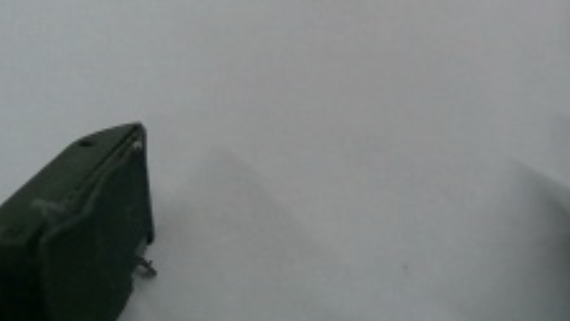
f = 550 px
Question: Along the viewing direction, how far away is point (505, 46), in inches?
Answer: 4.7 in

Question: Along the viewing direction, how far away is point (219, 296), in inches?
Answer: 4.0 in

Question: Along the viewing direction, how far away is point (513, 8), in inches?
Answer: 4.9 in

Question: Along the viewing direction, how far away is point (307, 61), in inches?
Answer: 4.8 in

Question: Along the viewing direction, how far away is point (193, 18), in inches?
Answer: 5.0 in

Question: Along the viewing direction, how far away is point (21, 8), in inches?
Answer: 5.2 in

